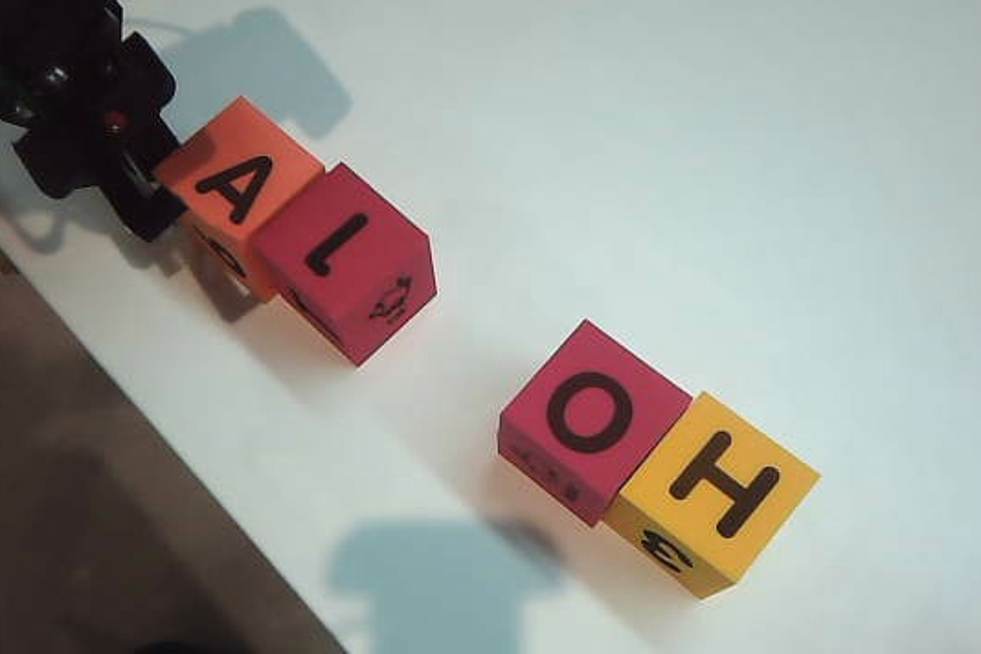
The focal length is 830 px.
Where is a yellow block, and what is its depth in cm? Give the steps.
Pixel: (719, 487)
Opposite edges: (658, 561), (759, 432)
Size in the image = √((759 − 658)² + (561 − 432)²) = 164 px
Physical size ≈ 6.1 cm
Distance = focal length × physical size / size in the image = 830 × 6.1 / 164 = 30.9 cm
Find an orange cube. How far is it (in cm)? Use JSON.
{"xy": [241, 168], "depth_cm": 33.8}
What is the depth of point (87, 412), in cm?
114.6
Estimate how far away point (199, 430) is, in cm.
36.0
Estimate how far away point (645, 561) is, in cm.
33.5
